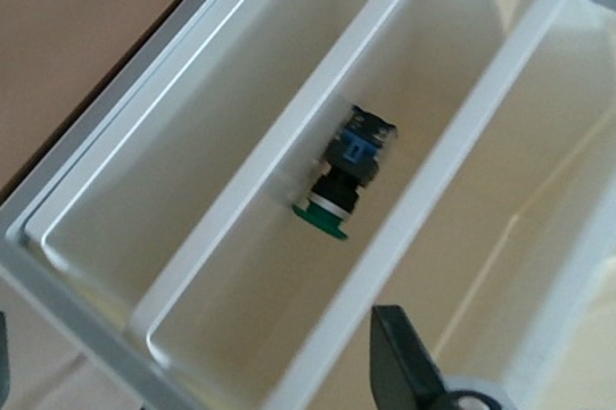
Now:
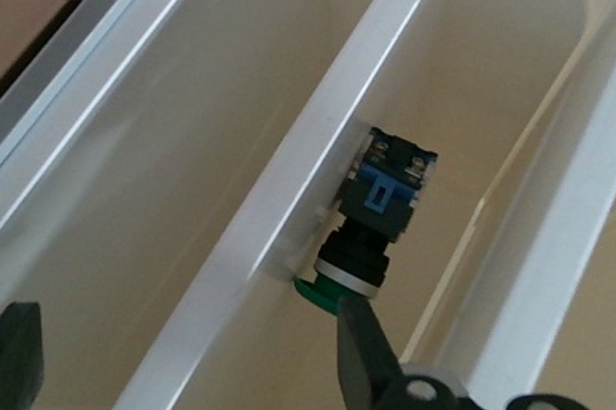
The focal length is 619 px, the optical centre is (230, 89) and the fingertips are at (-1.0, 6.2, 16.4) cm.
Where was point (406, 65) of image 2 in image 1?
[379, 65]
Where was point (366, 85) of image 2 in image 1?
[335, 82]
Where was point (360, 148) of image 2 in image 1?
[344, 119]
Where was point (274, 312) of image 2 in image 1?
[278, 226]
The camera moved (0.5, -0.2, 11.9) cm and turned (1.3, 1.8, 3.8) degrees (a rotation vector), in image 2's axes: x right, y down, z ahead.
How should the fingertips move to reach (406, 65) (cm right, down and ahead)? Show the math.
In image 1: (379, 65)
Lens distortion: small
Corrected for the turn = (379, 65) rotated by (-1.3, -1.8, -3.8) degrees = (357, 70)
Disparity in x = 357 - 406 = -49 px
Pixels from centre = 357 - 230 = 127 px
Depth = (focal length * move right - pixels from centre * move ahead) / disparity = (619 * 0.5 - 127 * 11.9) / (-49) = (309.5 - 1511.3) / (-49) = -1201.8 / (-49) = 24.5 cm
Right of the camera = (x - centre x) * depth / focal length = (406 - 230) * 24.5 / 619 = 7.0 cm
Down from the camera = (y - centre y) * depth / focal length = (65 - 89) * 24.5 / 619 = -0.9 cm
Offset = (right, down, depth) - fingertips = (7.0, -0.9, 24.5) - (-1.0, 6.2, 16.4) = (8.0, -7.1, 8.1) cm
Would the fingertips close on that exact spot? no
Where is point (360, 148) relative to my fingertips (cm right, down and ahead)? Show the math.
In image 1: (344, 119)
Lens distortion: small
Corrected for the turn = (344, 119) rotated by (-1.3, -1.8, -3.8) degrees = (326, 126)
Disparity in x = 326 - 360 = -34 px
Pixels from centre = 326 - 230 = 96 px
Depth = (focal length * move right - pixels from centre * move ahead) / disparity = (619 * 0.5 - 96 * 11.9) / (-34) = (309.5 - 1142.4) / (-34) = -832.9 / (-34) = 24.5 cm
Right of the camera = (x - centre x) * depth / focal length = (360 - 230) * 24.5 / 619 = 5.1 cm
Down from the camera = (y - centre y) * depth / focal length = (148 - 89) * 24.5 / 619 = 2.3 cm
Offset = (right, down, depth) - fingertips = (5.1, 2.3, 24.5) - (-1.0, 6.2, 16.4) = (6.1, -3.9, 8.1) cm
Would the fingertips close on that exact spot? no
